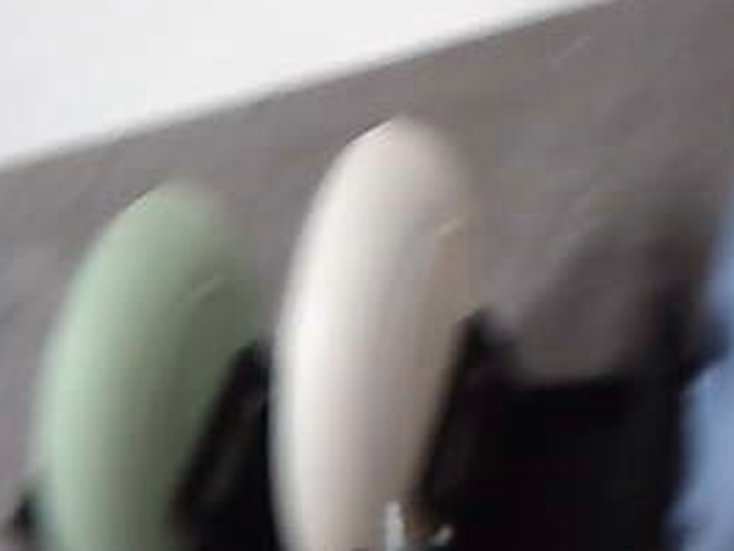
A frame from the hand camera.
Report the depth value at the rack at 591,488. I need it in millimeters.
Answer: 544 mm
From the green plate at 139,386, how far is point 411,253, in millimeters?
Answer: 144 mm
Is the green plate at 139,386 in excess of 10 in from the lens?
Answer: yes
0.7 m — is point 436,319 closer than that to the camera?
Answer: yes
